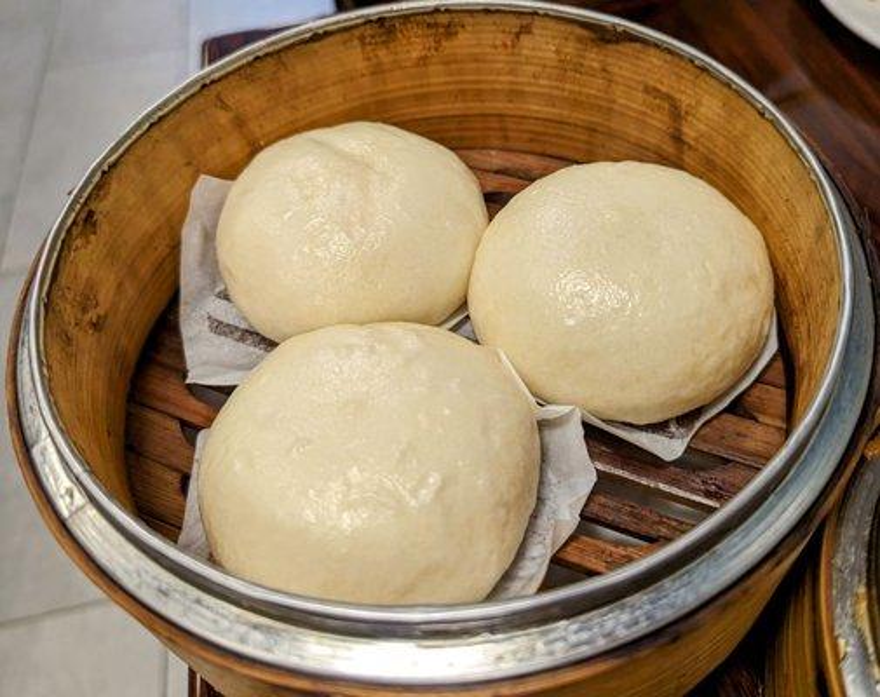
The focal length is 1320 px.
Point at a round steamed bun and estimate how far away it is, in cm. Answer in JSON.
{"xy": [373, 467], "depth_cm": 25.8}
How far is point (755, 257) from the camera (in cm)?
28.9
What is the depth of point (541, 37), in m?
0.319
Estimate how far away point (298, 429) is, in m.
0.265
